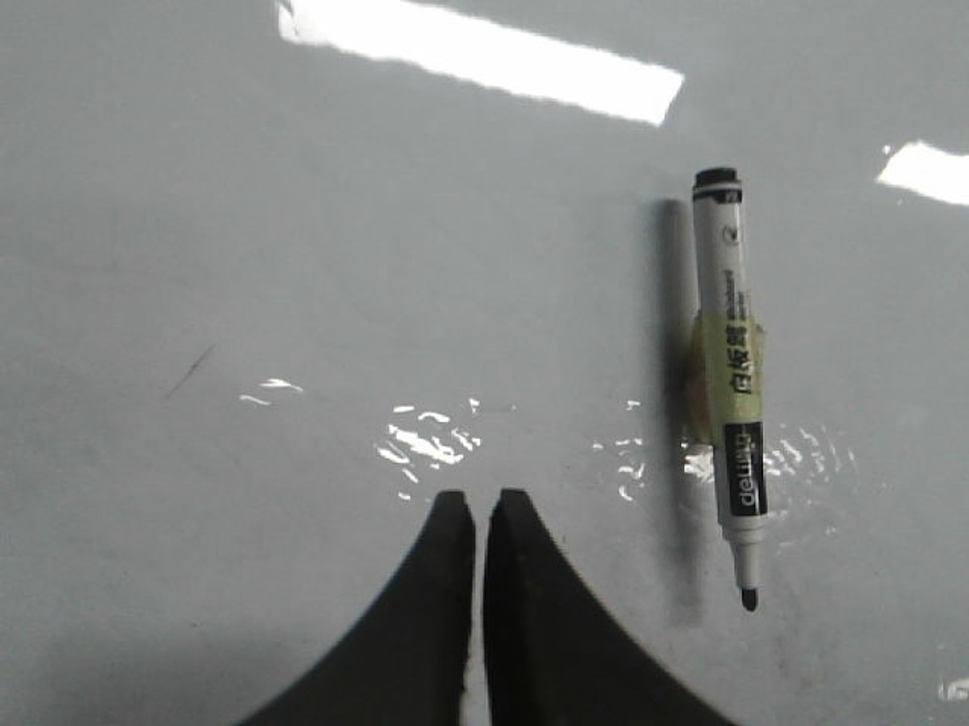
end effector tip to the marker distance: 13.8 cm
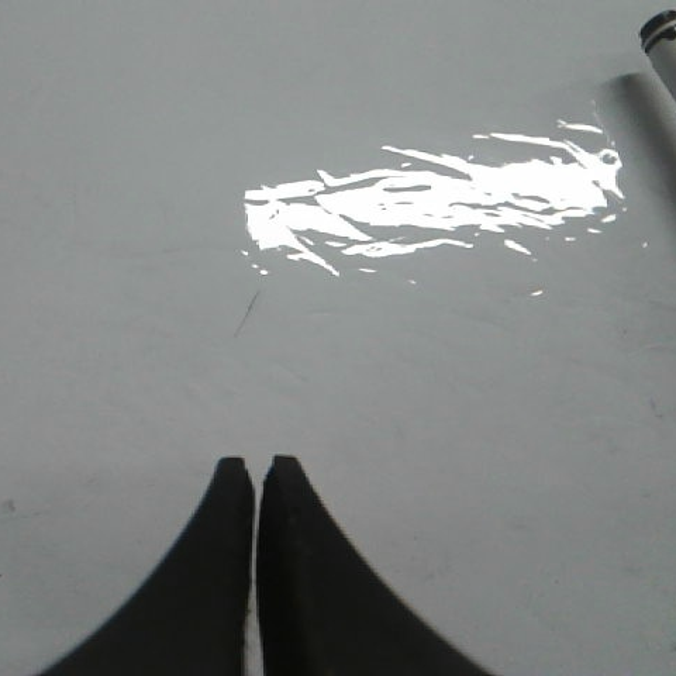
end effector tip to the marker distance: 20.8 cm
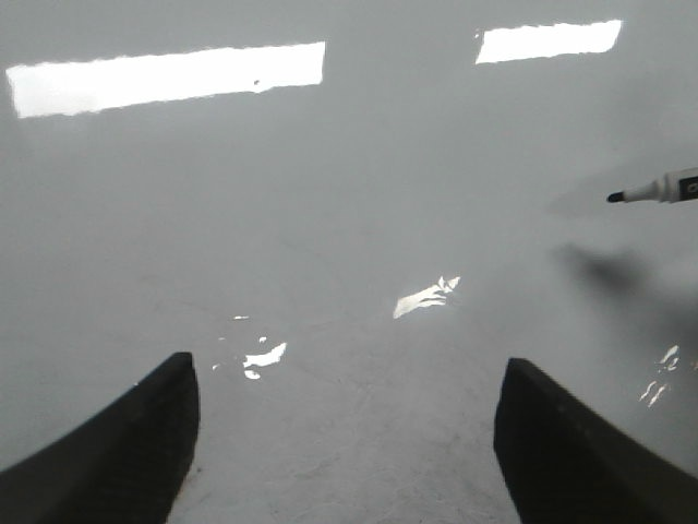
end effector tip to the marker distance: 21.8 cm
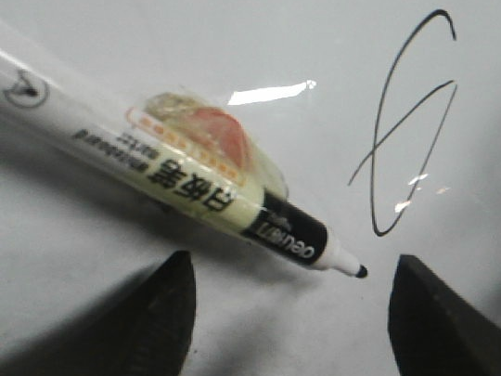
end effector tip to the marker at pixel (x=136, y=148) distance: 5.2 cm
